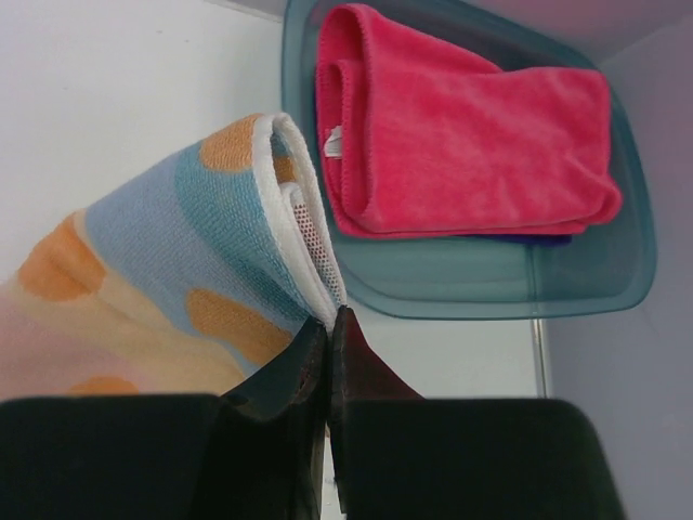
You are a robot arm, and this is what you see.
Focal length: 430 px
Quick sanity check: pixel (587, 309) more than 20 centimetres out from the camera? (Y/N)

Y

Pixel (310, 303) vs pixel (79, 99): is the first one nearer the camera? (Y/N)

Y

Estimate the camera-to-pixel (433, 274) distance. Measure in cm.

I'd say 37.6 centimetres.

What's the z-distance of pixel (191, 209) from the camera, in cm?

That's 12.9 centimetres.

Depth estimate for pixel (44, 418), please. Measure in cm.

Close to 3.4 centimetres.

